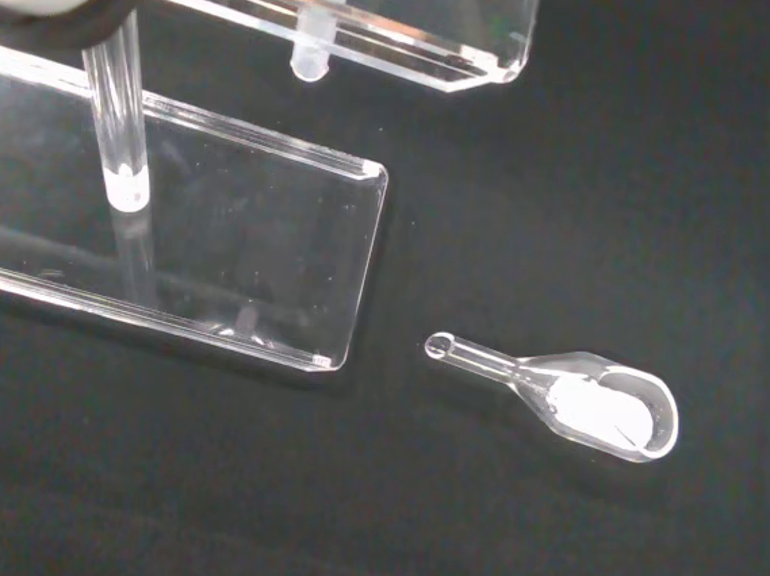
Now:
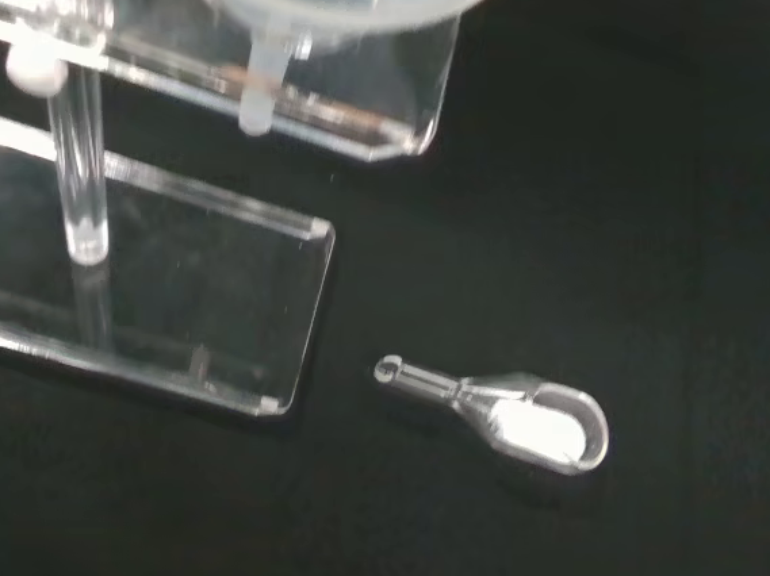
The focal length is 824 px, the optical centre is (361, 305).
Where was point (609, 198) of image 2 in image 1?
[692, 154]
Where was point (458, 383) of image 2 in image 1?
[515, 362]
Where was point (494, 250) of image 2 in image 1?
[562, 211]
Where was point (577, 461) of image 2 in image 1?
[643, 448]
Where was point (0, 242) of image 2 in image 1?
[33, 191]
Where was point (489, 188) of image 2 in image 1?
[559, 141]
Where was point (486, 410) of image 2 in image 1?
[545, 391]
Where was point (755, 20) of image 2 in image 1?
out of view
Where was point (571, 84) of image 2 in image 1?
[656, 25]
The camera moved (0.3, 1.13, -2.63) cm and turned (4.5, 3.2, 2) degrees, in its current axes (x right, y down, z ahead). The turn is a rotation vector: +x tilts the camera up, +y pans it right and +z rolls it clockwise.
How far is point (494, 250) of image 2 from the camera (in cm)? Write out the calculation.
Same point in image 1: (562, 211)
Lens distortion: small
Without the rotation = (562, 211) rotated by (-4.5, -3.2, -2) degrees = (511, 271)
Disparity in y = 271 - 250 = 21 px
Pixels from centre = 271 - 305 = -34 px
Depth = (focal length * move down - pixels from centre * move ahead) / disparity = (824 * 1.13 - (-34) * (-2.63)) / 21 = (931.12 - 89.42) / 21 = 841.7 / 21 = 40.1 cm
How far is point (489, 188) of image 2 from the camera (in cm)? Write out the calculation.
Same point in image 1: (559, 141)
Lens distortion: small
Without the rotation = (559, 141) rotated by (-4.5, -3.2, -2) degrees = (504, 203)
Disparity in x = 504 - 489 = 15 px
Pixels from centre = 504 - 361 = 143 px
Depth = (focal length * move right - pixels from centre * move ahead) / disparity = (824 * 0.3 - 143 * (-2.63)) / 15 = (247.2 - (-376.09)) / 15 = 623.29 / 15 = 41.6 cm
